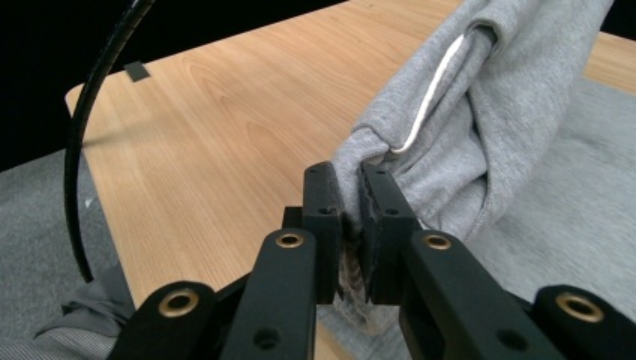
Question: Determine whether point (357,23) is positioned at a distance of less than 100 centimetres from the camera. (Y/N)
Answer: Y

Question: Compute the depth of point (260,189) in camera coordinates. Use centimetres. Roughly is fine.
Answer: 26 centimetres or so.

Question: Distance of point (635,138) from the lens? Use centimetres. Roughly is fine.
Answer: About 28 centimetres.

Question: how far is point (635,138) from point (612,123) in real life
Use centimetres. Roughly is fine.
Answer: I'd say 2 centimetres.

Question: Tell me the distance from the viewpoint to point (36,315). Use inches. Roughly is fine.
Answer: Close to 31 inches.

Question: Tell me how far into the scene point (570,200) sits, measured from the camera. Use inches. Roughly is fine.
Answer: Around 9 inches.

